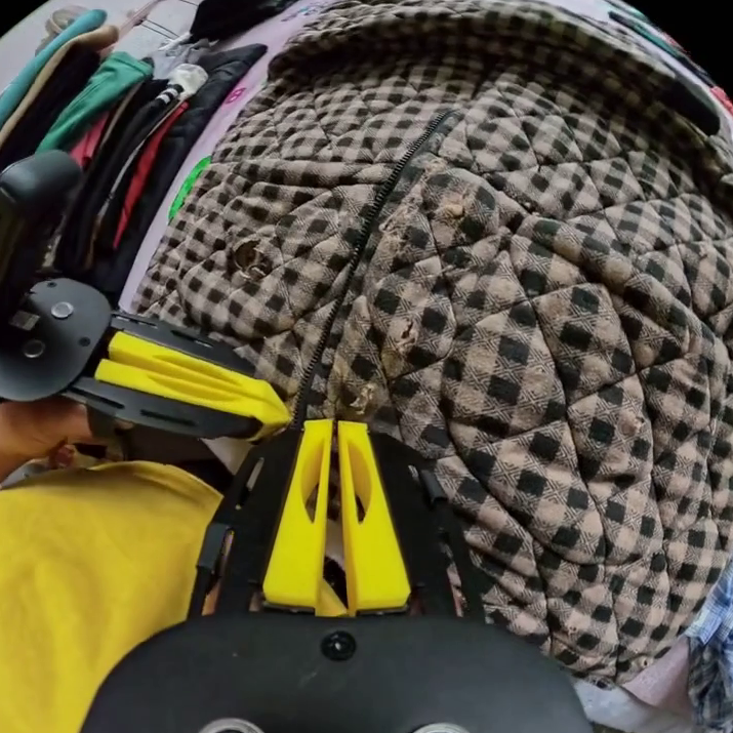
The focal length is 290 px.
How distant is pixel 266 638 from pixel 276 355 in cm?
17.8

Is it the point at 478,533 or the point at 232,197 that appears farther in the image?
the point at 232,197

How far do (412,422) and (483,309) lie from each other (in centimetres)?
6.9

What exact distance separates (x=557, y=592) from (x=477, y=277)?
0.17 metres

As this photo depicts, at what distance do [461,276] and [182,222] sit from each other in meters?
0.27

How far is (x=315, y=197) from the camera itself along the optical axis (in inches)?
7.75

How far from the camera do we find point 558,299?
13.0 centimetres

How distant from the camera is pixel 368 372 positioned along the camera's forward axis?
157 millimetres

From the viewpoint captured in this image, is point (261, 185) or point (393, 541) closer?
point (393, 541)

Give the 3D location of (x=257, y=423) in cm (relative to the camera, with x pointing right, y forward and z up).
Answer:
(-5.8, 14.4, -2.9)

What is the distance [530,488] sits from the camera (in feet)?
0.40

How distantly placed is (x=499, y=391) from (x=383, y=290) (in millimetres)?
80

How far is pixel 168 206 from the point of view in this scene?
33.0cm

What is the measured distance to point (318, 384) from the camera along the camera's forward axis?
0.547ft

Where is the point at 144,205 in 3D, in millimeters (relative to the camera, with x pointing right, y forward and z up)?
(-346, 352, 286)

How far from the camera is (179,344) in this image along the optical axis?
143 millimetres

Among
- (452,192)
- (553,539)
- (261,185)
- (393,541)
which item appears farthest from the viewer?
(261,185)

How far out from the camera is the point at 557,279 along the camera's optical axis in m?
0.13

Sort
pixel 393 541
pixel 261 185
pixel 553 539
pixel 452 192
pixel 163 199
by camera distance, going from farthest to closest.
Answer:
pixel 163 199, pixel 261 185, pixel 452 192, pixel 553 539, pixel 393 541

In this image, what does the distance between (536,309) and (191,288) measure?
10.16 inches

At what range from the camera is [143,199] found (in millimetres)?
354

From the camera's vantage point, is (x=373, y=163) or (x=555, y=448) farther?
(x=373, y=163)

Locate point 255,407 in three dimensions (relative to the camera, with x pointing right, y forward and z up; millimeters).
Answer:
(-60, 148, -21)
